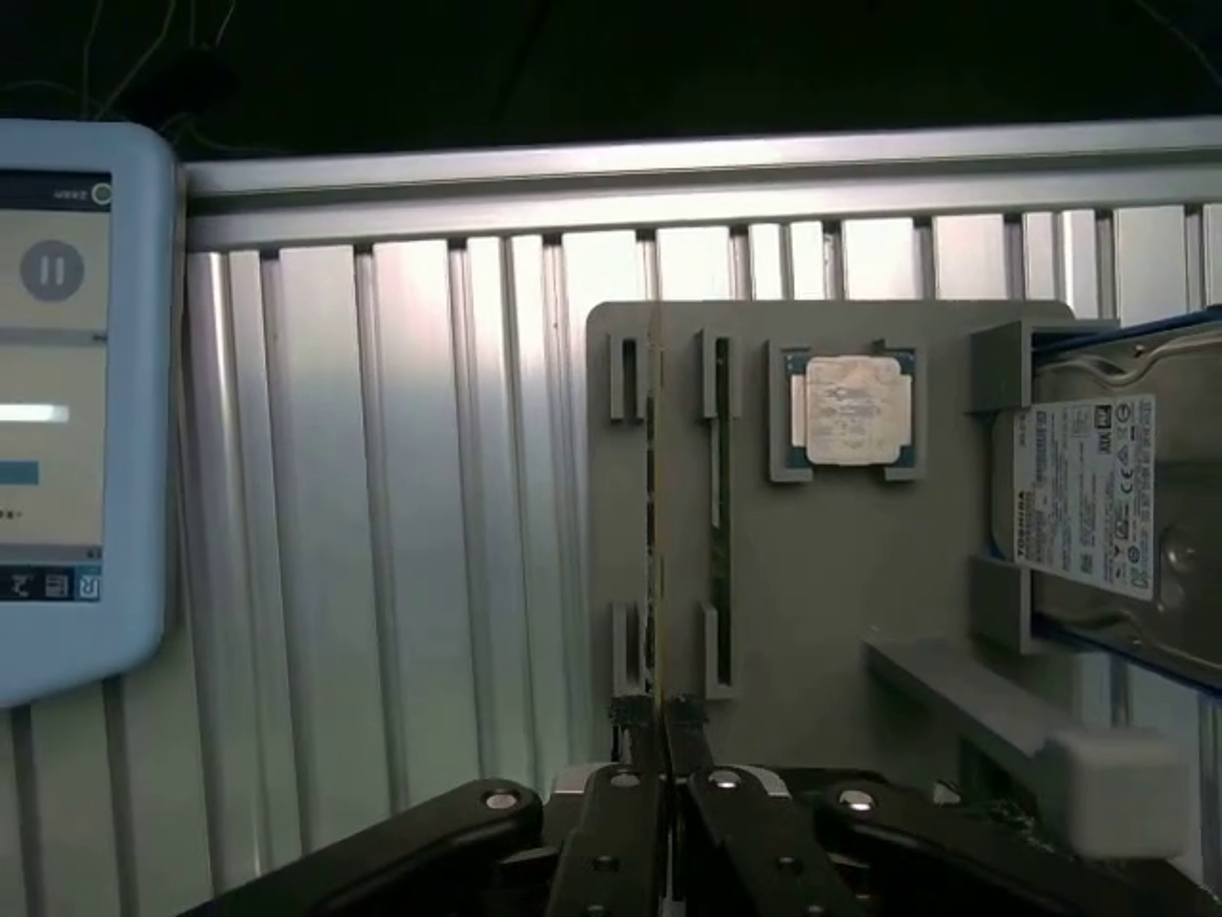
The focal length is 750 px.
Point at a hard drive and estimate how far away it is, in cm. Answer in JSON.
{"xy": [1098, 501], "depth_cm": 24.2}
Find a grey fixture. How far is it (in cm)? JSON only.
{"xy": [823, 593], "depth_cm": 31.3}
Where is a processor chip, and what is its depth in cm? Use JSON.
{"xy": [846, 411], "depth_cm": 29.8}
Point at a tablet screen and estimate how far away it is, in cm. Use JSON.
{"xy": [77, 383], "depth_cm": 28.1}
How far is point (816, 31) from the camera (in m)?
1.10
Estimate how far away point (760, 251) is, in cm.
31.7
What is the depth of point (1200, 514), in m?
0.20
